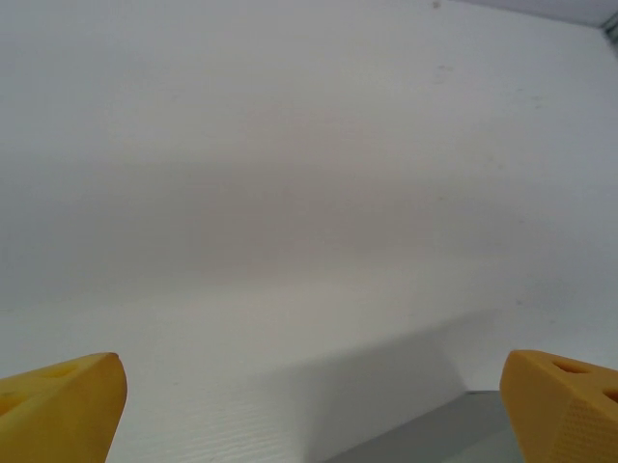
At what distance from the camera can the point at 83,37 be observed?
13.09 inches

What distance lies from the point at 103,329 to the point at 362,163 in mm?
267

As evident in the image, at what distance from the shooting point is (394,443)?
0.921 feet

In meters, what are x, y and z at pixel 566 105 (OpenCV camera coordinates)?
(0.366, -0.177, 0.526)

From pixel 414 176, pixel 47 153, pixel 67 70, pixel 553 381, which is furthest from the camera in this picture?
pixel 414 176

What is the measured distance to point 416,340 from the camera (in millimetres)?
322

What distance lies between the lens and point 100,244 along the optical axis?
276mm

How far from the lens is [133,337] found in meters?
0.26

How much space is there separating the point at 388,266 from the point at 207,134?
0.20 m

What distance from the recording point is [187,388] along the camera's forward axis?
0.838ft

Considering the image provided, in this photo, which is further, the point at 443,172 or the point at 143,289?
the point at 443,172

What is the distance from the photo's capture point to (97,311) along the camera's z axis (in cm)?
25.9

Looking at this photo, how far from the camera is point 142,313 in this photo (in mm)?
267

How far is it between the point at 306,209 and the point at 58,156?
202mm

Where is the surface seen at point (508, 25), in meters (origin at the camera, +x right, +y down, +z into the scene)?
(0.303, -0.308, 0.560)

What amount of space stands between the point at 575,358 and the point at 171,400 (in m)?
0.37

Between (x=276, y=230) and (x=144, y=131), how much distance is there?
14.1cm

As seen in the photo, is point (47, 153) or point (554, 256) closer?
point (47, 153)

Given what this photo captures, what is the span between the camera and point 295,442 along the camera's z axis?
0.26 metres

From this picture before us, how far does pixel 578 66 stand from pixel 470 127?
288mm

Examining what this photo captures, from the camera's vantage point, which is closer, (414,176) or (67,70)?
(67,70)

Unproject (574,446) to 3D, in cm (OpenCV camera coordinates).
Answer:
(4.9, 4.0, 6.9)

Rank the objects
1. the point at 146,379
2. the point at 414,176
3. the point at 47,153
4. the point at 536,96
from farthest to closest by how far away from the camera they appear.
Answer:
1. the point at 536,96
2. the point at 414,176
3. the point at 47,153
4. the point at 146,379
